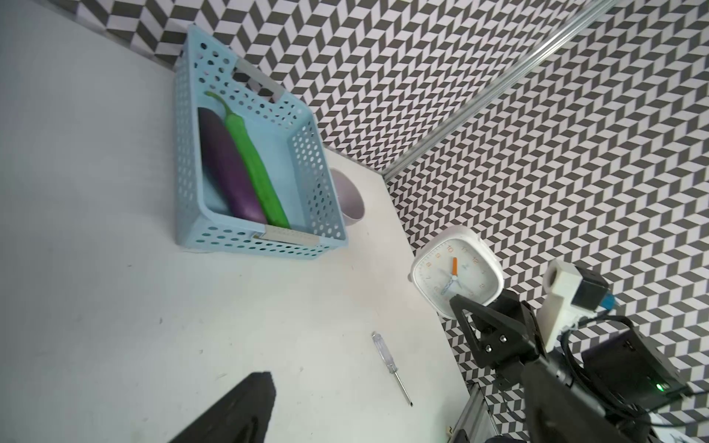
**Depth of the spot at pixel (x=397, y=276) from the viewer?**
approximately 69.8 cm

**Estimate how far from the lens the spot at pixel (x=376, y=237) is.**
approximately 70.6 cm

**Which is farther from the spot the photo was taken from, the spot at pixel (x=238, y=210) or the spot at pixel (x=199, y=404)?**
the spot at pixel (x=238, y=210)

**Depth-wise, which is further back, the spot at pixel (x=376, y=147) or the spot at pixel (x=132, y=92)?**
the spot at pixel (x=376, y=147)

